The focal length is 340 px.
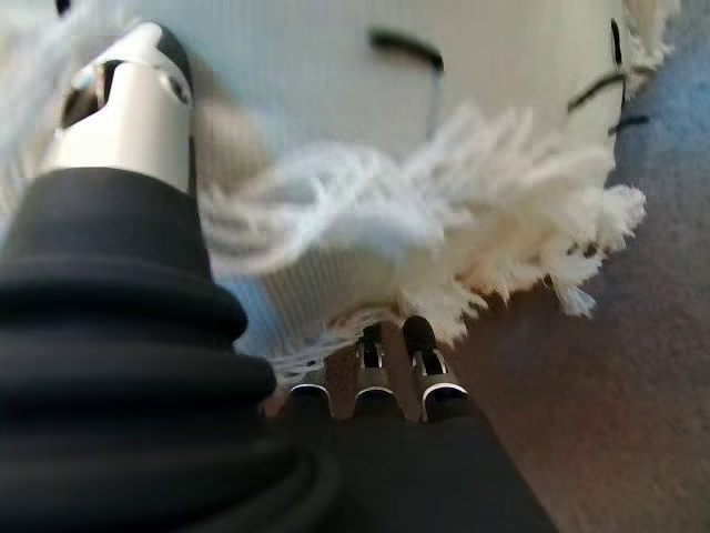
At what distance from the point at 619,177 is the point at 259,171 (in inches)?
12.59

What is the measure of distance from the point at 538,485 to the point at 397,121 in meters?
0.443

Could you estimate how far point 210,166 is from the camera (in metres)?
0.092

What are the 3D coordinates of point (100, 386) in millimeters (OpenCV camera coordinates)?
(-27, 17, 41)

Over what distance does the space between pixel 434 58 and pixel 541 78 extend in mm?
57

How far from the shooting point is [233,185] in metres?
0.095

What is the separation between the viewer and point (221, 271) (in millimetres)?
97

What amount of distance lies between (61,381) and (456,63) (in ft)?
0.390

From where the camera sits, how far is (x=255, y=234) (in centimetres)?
9.5

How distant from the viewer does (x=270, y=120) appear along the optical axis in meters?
0.093

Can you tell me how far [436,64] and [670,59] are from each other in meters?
0.279

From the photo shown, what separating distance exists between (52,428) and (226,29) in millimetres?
87

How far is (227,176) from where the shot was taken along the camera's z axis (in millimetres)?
94

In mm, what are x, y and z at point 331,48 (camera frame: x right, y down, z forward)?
(0, -51, 92)

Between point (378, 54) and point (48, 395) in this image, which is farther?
point (378, 54)

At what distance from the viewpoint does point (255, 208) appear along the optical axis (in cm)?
9.5

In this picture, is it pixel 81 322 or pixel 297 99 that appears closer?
pixel 81 322

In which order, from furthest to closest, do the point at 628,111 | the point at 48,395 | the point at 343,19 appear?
the point at 628,111
the point at 343,19
the point at 48,395

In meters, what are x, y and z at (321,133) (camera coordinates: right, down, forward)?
(-0.002, -0.030, 0.095)

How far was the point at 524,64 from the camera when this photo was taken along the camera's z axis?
0.124 m

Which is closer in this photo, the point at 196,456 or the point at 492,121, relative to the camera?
the point at 196,456

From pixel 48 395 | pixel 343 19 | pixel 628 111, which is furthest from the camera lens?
pixel 628 111

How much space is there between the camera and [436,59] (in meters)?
0.104
